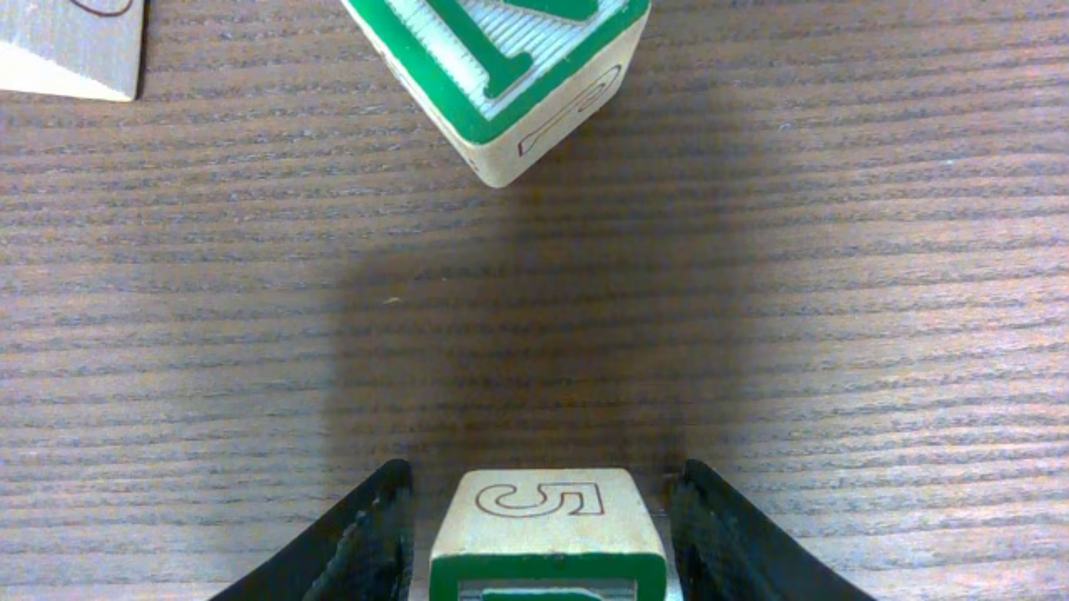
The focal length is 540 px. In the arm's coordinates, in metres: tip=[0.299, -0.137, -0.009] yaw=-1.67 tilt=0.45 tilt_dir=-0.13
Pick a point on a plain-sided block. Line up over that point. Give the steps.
Plain-sided block: at (67, 47)
Spot straight below the gripper: (533, 492)
Gap right in the image ≈ -0.070 m
Gap up in the image ≈ 0.071 m
Image right, in the arm's axes = (cos(yaw), sin(yaw)) = (cos(-1.67), sin(-1.67)) = (-0.099, -0.995)
Image up, in the arm's axes = (-sin(yaw), cos(yaw)) = (0.995, -0.099)
Move = gap right * image right + gap up * image up = -0.070 * (-0.099, -0.995) + 0.071 * (0.995, -0.099) = (0.078, 0.063) m
Goal = tip + move = (0.299, -0.137) + (0.078, 0.063) = (0.377, -0.074) m
Length of the move = sqrt(0.078^2 + 0.063^2) = 0.100 m
Lined up before the move (within 0.02 m)? 0.100 >= 0.02, so no
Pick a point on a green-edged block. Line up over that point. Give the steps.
Green-edged block: at (538, 533)
Spot straight below the gripper: (533, 492)
Gap right in the image ≈ 0.001 m
Gap up in the image ≈ 0.003 m
Image right, in the arm's axes = (cos(yaw), sin(yaw)) = (cos(-1.67), sin(-1.67)) = (-0.099, -0.995)
Image up, in the arm's axes = (-sin(yaw), cos(yaw)) = (0.995, -0.099)
Move = gap right * image right + gap up * image up = 0.001 * (-0.099, -0.995) + 0.003 * (0.995, -0.099) = (0.003, -0.001) m
Goal = tip + move = (0.299, -0.137) + (0.003, -0.001) = (0.302, -0.138) m
Length of the move = sqrt(0.003^2 + (-0.001)^2) = 0.003 m
Lined up before the move (within 0.02 m)? 0.003 < 0.02, so yes
